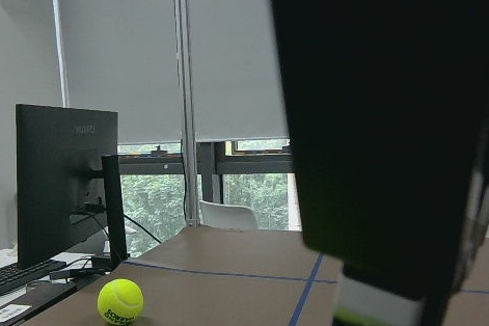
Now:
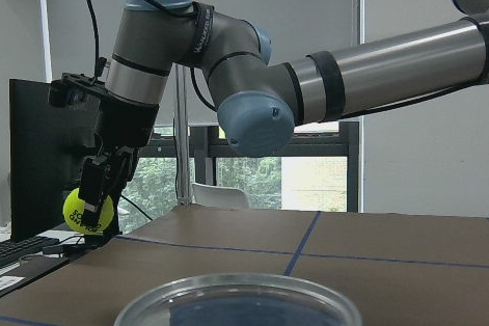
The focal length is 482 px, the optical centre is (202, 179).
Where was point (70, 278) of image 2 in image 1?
[77, 309]
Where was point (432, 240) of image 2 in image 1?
hidden
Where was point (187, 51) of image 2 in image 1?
moved
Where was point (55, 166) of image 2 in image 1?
[62, 190]
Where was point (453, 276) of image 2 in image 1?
[474, 304]
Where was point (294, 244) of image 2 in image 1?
[307, 269]
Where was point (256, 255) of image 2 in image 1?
[269, 282]
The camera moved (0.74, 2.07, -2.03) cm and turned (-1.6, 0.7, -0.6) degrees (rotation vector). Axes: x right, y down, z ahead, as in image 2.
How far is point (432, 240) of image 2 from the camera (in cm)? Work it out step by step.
Same point in image 1: hidden, so can't triangulate
Depth by eye ≈ 98.3 cm
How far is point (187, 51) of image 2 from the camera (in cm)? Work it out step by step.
Same point in image 1: it moved, so can't triangulate
Depth by eye ≈ 56.4 cm
